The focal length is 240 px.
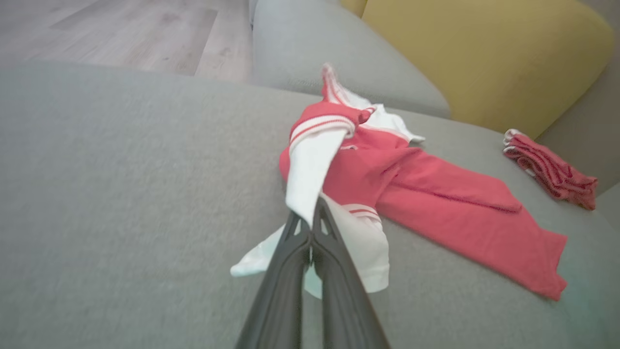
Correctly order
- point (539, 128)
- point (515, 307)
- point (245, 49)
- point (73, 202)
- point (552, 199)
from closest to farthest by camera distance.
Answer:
1. point (73, 202)
2. point (515, 307)
3. point (552, 199)
4. point (539, 128)
5. point (245, 49)

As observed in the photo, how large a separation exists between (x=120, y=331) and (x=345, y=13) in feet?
4.773

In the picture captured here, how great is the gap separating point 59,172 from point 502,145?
0.701m

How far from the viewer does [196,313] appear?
15.5cm

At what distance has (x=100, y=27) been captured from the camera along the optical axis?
1.182 metres

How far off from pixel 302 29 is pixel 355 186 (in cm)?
74.1

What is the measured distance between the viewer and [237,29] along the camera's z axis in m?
1.665

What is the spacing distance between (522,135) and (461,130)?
11.0 cm

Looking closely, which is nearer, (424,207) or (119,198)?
(119,198)

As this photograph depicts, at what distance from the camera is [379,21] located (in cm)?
121.6

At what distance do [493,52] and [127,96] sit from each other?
0.875m

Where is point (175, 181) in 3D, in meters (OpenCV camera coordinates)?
(-0.123, -0.003, 0.214)

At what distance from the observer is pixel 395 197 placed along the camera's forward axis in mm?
252

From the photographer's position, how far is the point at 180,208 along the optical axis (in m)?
0.198

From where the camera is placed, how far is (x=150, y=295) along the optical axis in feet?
0.507

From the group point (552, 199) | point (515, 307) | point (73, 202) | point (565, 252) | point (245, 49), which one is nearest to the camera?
point (73, 202)

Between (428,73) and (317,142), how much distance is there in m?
0.953

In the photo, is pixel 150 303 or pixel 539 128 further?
pixel 539 128

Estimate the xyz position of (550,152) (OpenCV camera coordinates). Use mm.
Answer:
(435, -57, 407)

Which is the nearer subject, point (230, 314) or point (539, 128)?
point (230, 314)

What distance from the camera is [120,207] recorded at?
185mm

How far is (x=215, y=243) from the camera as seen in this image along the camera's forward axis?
0.186 metres

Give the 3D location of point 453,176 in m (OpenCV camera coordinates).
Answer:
(0.178, -0.010, 0.290)
